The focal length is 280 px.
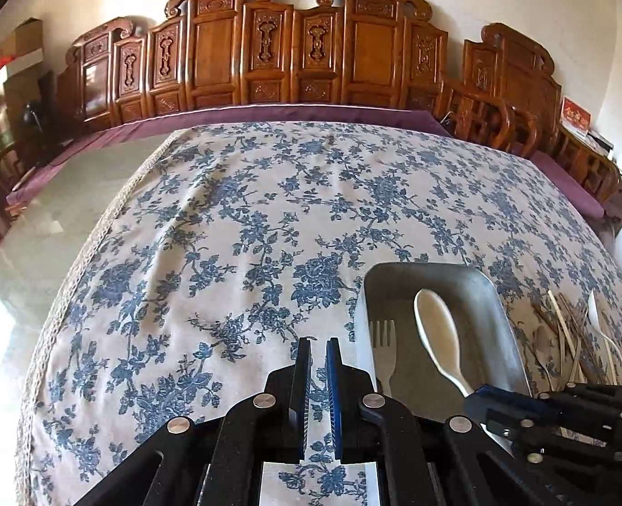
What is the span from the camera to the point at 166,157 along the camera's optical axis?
46.7 centimetres

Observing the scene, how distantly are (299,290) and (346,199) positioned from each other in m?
0.161

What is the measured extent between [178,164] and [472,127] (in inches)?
38.15

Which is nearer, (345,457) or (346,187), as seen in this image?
(345,457)

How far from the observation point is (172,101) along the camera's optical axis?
1.075 m

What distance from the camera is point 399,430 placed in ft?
0.202

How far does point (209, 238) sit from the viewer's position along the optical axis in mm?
310

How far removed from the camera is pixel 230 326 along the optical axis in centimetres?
23.3

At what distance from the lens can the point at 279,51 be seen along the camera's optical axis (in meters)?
0.984

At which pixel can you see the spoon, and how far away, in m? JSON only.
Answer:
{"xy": [435, 327], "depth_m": 0.174}

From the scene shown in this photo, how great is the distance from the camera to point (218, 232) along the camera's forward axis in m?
0.317

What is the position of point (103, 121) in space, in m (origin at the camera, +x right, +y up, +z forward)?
(-1.119, 0.740, 1.070)

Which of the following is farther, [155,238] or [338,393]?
[155,238]

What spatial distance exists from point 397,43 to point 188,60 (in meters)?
0.945

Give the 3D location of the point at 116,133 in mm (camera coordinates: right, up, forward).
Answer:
(-906, 577, 979)

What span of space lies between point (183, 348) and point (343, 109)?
1.093 metres

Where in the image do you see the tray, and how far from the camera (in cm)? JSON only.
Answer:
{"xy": [496, 306], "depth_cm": 19.4}

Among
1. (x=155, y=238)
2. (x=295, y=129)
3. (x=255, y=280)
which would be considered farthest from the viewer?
(x=295, y=129)

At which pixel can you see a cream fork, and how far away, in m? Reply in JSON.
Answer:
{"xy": [383, 345], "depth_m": 0.221}

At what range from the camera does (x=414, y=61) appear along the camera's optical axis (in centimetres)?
98.7
